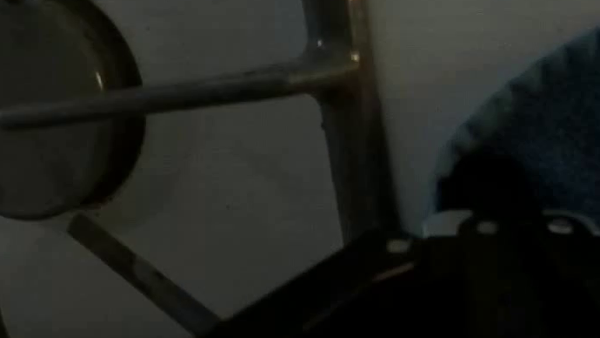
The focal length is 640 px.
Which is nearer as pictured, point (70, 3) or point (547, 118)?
point (547, 118)

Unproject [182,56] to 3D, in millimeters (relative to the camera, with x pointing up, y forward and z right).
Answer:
(38, 216, -39)

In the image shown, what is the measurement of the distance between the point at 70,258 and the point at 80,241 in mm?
15

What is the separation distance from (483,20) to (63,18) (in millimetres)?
135

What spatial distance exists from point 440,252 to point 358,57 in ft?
0.230

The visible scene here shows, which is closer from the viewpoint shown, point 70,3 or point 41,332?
point 70,3

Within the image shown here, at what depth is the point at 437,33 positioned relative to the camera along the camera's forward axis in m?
0.167

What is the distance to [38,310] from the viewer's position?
26.7 cm

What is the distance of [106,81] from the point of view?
215 millimetres

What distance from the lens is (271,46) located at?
0.202 metres

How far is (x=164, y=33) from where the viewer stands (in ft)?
0.709

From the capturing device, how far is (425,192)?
17.9cm

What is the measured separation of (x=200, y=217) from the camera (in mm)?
228

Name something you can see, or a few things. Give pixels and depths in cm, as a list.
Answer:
- burner grate (338, 66): 17.5 cm

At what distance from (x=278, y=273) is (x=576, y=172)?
0.109 m

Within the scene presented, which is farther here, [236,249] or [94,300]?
[94,300]

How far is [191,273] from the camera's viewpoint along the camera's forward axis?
236 millimetres

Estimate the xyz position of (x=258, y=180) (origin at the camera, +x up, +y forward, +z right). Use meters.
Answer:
(-0.004, 0.215, -0.013)
